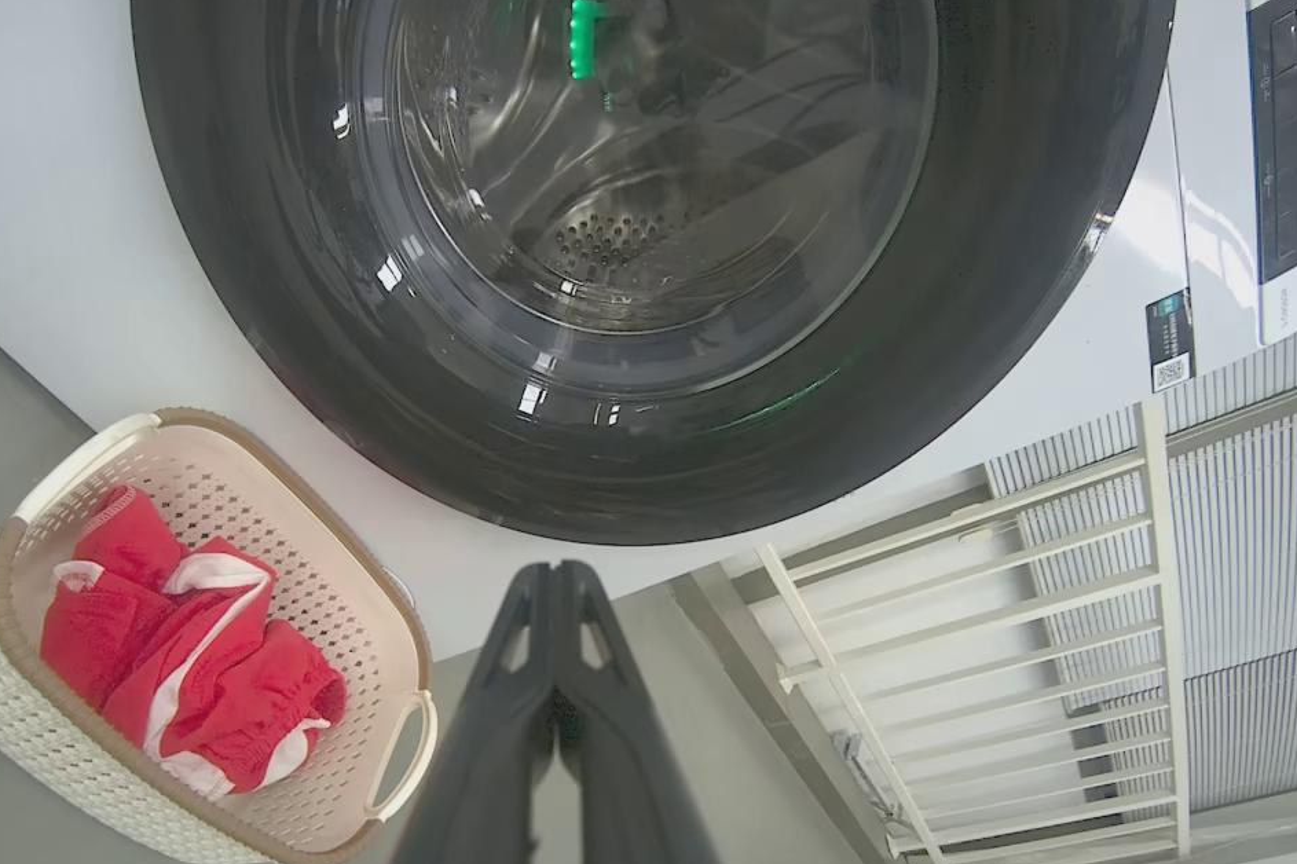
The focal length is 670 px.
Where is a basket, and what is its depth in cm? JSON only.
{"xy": [184, 454], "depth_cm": 49.3}
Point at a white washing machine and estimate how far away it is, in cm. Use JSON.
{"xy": [637, 268], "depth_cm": 45.3}
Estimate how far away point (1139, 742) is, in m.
1.972
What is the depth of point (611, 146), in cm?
41.6
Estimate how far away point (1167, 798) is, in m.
2.121
